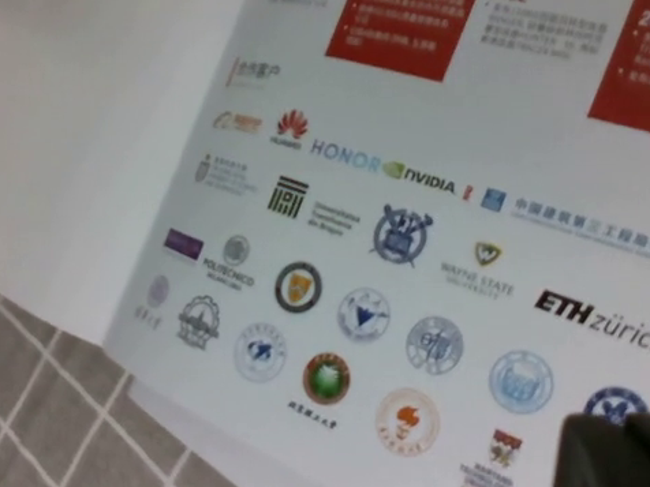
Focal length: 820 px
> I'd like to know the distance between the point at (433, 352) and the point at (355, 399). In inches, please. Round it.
I'd say 1 in.
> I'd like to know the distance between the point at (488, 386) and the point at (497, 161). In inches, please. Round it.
I'd say 3 in.
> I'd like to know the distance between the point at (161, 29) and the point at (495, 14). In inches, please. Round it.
I'd say 6 in.
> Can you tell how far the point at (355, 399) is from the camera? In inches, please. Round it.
It's 10 in away.
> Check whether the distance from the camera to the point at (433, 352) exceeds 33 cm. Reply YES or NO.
NO
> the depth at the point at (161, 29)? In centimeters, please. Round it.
35 cm or so.
